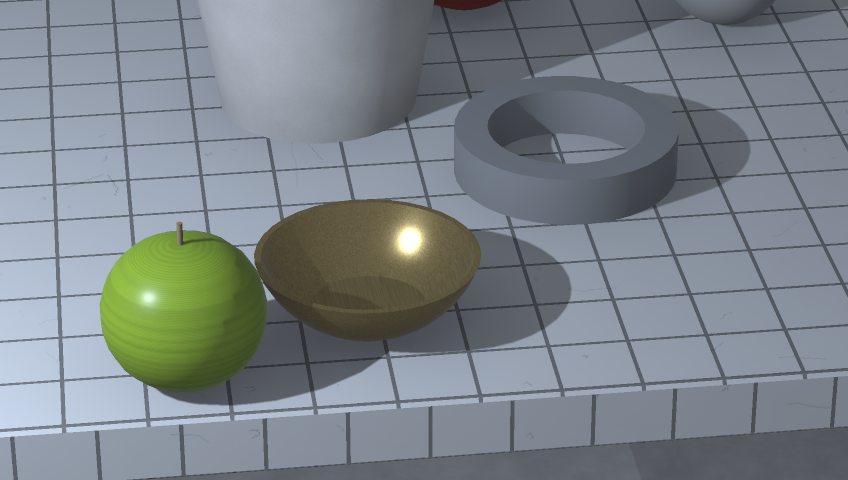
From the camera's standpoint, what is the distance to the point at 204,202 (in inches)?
54.58

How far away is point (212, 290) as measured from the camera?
120.6cm

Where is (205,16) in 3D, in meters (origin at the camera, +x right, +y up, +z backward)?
(-0.108, 0.110, -1.431)

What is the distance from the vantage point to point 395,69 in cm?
143.0

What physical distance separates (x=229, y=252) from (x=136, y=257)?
0.039m

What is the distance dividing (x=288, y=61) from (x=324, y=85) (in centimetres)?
2.2

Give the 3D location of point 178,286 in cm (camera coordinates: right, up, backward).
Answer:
(-10.2, -1.9, -120.3)

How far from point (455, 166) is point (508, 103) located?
0.151 feet

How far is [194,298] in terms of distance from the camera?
1203 mm

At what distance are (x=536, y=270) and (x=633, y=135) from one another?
4.90 inches

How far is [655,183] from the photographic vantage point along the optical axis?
4.519ft

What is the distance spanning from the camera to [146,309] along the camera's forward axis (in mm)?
1204

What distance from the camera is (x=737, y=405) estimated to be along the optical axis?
125.6 centimetres

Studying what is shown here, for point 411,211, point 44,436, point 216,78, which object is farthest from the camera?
point 216,78

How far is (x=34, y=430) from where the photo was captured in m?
1.218

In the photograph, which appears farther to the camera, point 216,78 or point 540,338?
point 216,78

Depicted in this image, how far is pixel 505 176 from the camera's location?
4.477ft

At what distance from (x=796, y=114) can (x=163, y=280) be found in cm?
40.1

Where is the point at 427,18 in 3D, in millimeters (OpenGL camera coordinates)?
(2, 110, -1438)

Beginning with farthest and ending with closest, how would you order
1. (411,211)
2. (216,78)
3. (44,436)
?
1. (216,78)
2. (411,211)
3. (44,436)

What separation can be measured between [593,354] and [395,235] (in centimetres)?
11.5

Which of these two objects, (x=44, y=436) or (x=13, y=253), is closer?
(x=44, y=436)
